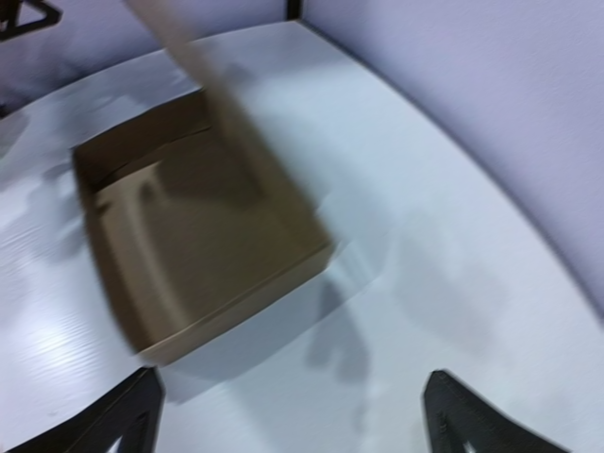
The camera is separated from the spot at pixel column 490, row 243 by 34.1 centimetres.
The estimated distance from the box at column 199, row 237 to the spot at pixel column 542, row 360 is 40.1 centimetres.
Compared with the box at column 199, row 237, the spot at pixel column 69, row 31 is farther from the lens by 12.5 centimetres.
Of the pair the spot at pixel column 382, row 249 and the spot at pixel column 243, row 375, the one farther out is the spot at pixel column 382, row 249.
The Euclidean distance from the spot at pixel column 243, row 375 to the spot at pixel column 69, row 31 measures 68.1 centimetres.
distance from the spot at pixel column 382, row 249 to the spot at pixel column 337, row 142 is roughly 16.5 centimetres
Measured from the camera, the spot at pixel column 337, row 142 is 41.6 centimetres away.
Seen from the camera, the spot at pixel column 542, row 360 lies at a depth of 26.1 centimetres.
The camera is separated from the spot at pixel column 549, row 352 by 26.5 centimetres.
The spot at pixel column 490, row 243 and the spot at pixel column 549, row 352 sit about 15.3 centimetres from each other.
